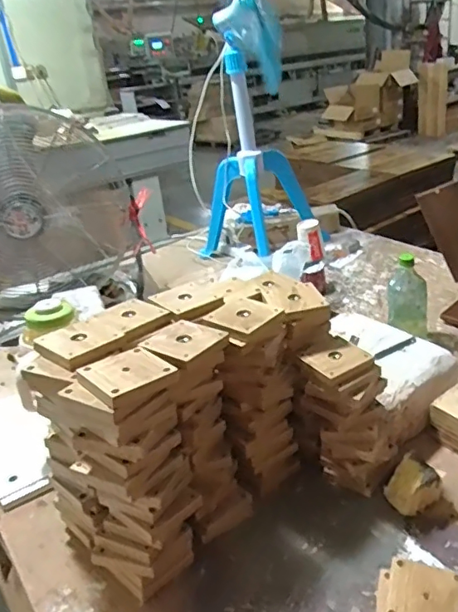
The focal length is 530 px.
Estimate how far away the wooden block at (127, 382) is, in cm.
60.1
